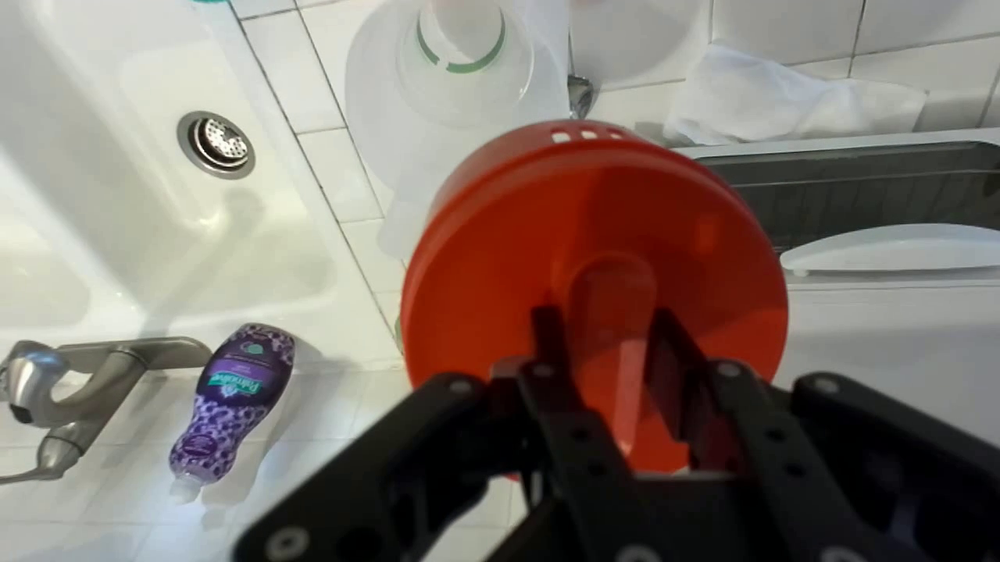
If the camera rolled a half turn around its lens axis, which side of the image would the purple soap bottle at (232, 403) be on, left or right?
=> right
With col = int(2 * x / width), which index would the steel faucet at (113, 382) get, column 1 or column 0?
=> column 0
